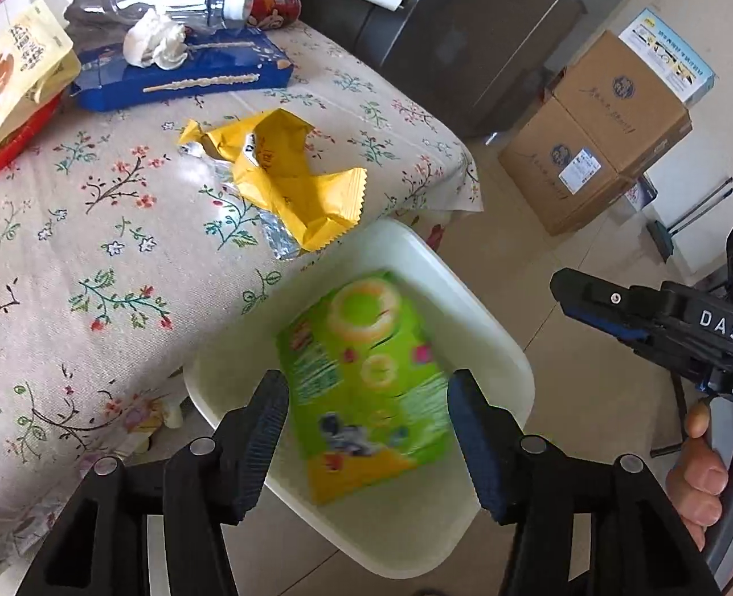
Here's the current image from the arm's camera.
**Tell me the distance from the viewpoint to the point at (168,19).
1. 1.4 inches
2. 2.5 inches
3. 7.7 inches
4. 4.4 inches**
3

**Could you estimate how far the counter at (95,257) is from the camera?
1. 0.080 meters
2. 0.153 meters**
2

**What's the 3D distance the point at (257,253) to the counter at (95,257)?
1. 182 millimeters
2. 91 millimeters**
2

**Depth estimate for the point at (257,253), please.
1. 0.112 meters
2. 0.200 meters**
2

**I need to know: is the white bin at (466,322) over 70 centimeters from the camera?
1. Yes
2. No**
2

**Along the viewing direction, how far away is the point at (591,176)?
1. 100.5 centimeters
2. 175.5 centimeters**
1

